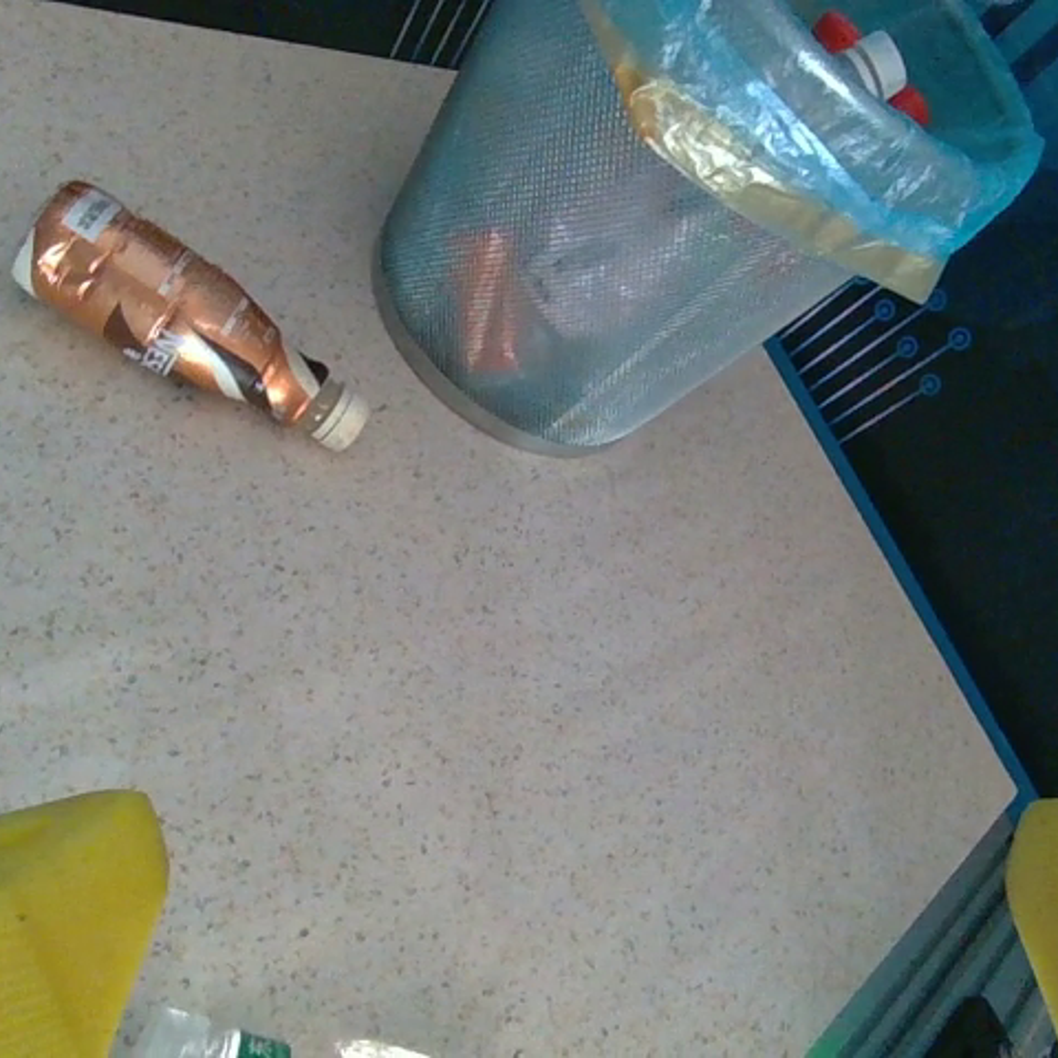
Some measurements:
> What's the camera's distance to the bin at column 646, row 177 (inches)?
The camera is 14 inches from the bin at column 646, row 177.
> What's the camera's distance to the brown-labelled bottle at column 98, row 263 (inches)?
The camera is 14 inches from the brown-labelled bottle at column 98, row 263.
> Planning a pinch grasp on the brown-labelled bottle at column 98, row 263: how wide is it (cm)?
I'd put it at 5 centimeters.
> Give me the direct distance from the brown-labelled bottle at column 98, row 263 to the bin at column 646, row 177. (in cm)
That's roughly 24 centimeters.
